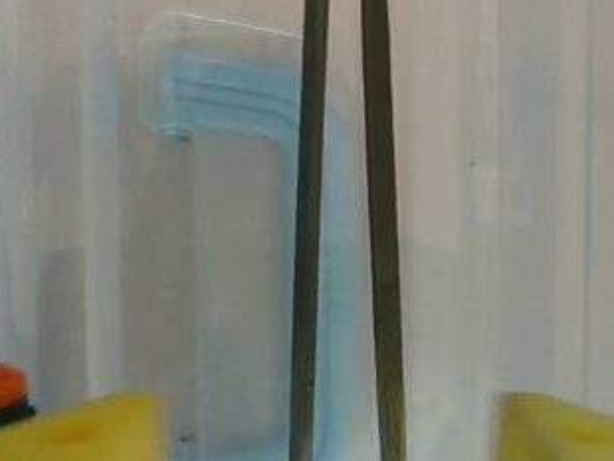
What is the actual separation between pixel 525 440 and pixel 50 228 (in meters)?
0.163

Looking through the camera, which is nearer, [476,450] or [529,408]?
[529,408]

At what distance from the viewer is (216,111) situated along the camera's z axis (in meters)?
0.215

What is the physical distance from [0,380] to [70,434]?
0.030 metres

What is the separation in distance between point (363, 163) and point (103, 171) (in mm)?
72

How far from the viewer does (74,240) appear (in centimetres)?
21.7

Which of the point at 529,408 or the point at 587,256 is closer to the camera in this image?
the point at 529,408

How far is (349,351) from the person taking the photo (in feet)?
0.750

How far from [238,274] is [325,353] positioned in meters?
0.034

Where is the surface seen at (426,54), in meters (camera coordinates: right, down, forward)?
(0.034, -0.051, 0.219)

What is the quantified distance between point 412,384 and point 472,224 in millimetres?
50

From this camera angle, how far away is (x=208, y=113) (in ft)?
0.704

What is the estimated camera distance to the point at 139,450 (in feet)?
0.296

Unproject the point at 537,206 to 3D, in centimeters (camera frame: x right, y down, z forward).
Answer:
(6.8, -0.7, 22.9)

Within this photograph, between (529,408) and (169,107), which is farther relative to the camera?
(169,107)

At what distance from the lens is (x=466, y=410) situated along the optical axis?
0.774ft

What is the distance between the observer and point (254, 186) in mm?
219

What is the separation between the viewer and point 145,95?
0.212m

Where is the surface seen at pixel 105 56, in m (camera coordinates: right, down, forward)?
(-0.055, -0.048, 0.210)

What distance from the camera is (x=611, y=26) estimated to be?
223 mm

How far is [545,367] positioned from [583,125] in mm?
73
